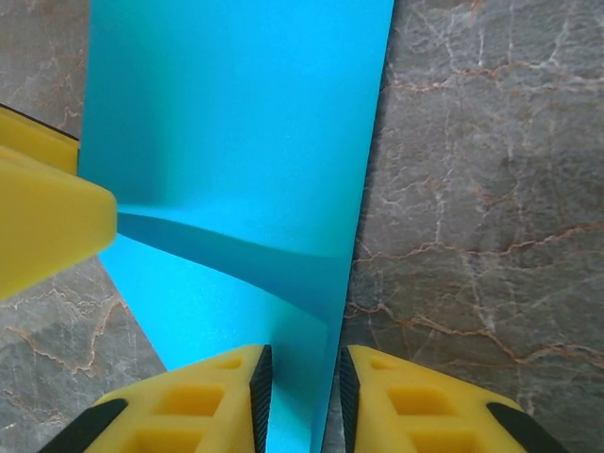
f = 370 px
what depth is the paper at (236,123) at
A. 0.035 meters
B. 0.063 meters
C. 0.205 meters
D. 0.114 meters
D.
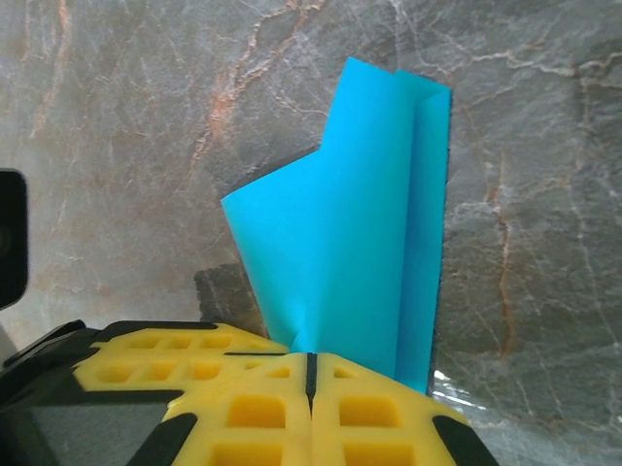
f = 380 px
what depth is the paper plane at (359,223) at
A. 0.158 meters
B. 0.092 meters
B.
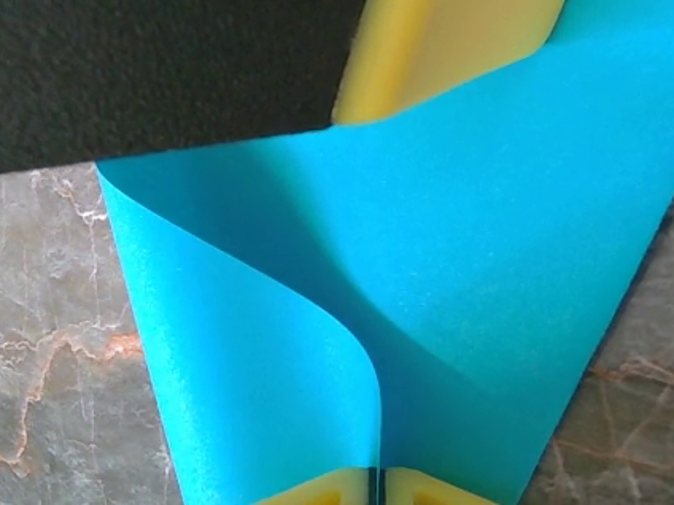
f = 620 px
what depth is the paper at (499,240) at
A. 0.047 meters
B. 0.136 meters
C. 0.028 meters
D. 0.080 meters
D.
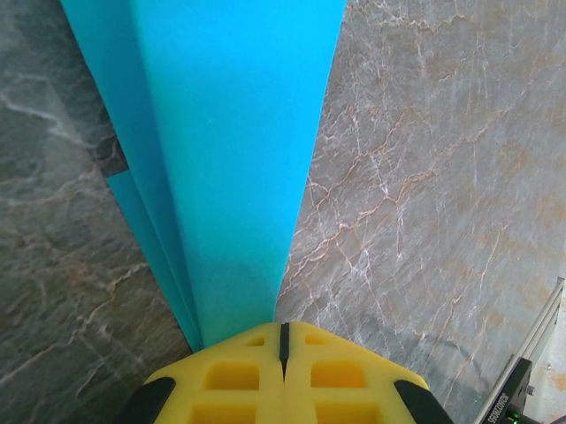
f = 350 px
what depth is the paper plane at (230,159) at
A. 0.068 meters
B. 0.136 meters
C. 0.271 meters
A.
